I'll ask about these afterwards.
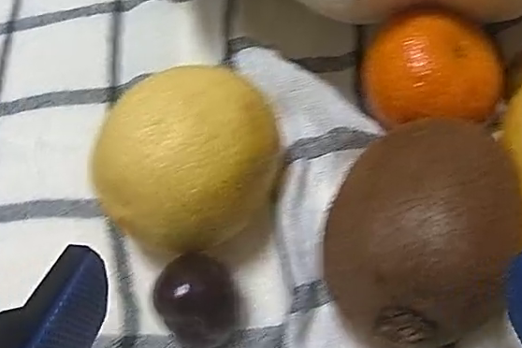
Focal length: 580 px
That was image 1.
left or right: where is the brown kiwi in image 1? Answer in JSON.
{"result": "right"}
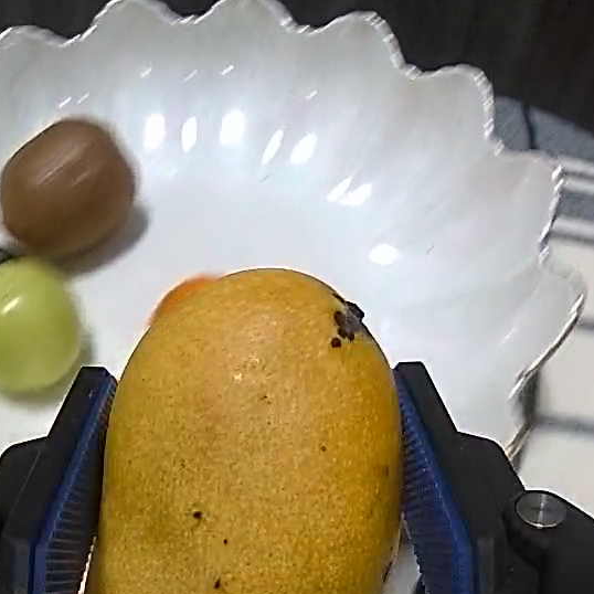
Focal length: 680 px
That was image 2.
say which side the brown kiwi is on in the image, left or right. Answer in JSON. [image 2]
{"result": "left"}
